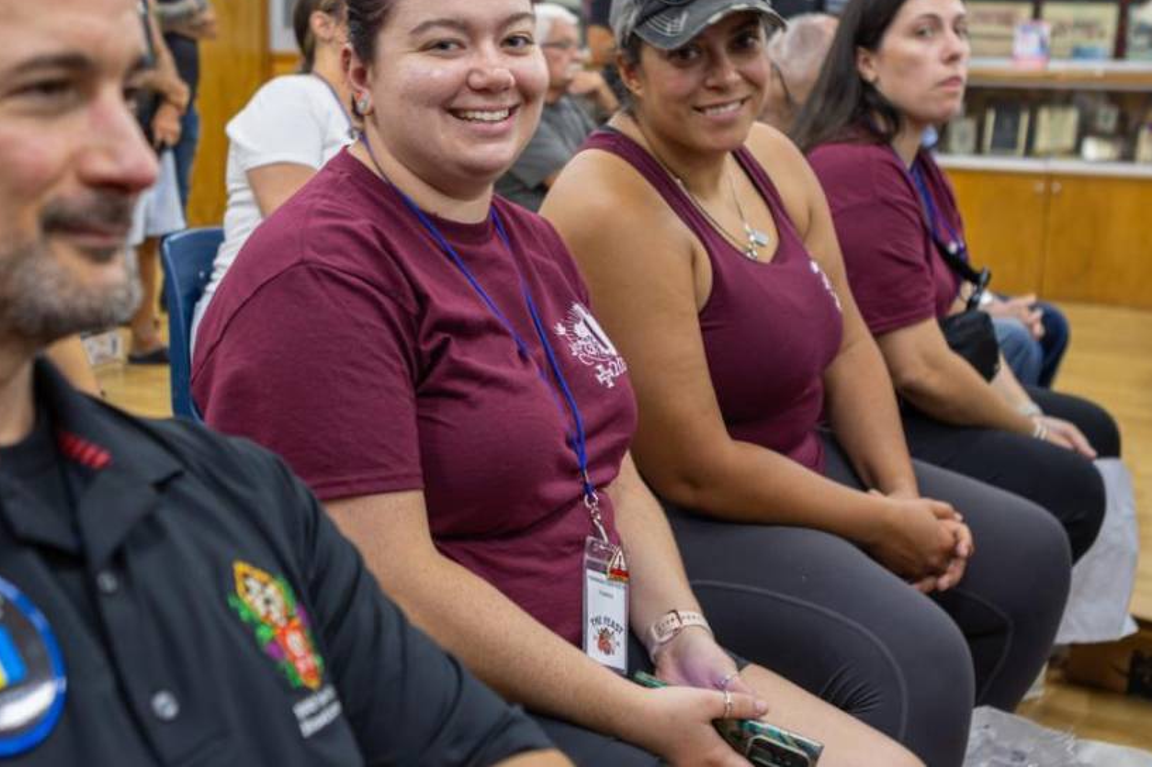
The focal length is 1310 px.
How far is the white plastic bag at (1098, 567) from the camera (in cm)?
243.2
